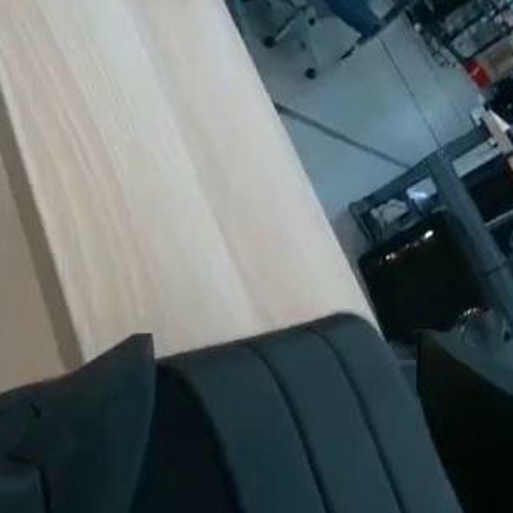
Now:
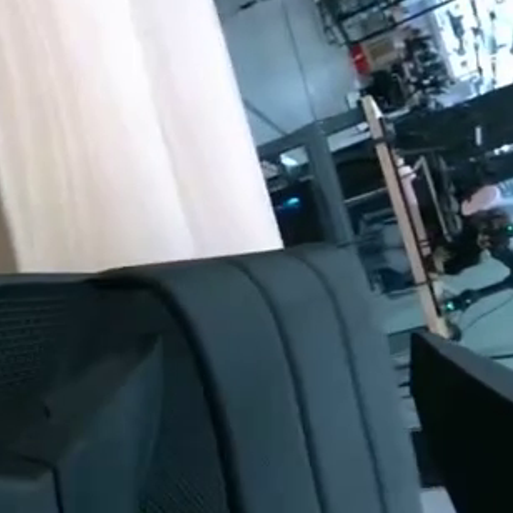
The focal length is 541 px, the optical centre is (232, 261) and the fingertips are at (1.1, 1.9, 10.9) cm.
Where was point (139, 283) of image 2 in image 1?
[166, 373]
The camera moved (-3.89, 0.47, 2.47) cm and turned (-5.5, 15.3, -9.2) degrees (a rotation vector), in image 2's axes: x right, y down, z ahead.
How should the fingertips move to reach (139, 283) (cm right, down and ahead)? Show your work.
In image 1: (166, 373)
Lens distortion: small
Corrected for the turn = (166, 373) rotated by (5.5, -15.3, 9.2) degrees = (-1, 301)
Shift in x = -1 - 139 = -140 px
Pixels from centre = -1 - 232 = -233 px
Depth = (focal length × move right - pixels from centre × move ahead) / shift = (541 × (-3.89) - (-233) × 2.47) / (-140) = (-2104.49 - (-575.51)) / (-140) = -1528.98 / (-140) = 10.9 cm
Right of the camera = (x - centre x) × depth / focal length = (139 - 232) × 10.9 / 541 = -1.9 cm
Down from the camera = (y - centre y) × depth / focal length = (283 - 261) × 10.9 / 541 = 0.4 cm
Offset = (right, down, depth) - fingertips = (-1.9, 0.4, 10.9) - (1.1, 1.9, 10.9) = (-3.0, -1.5, 0.0) cm
Between the fingers? maybe
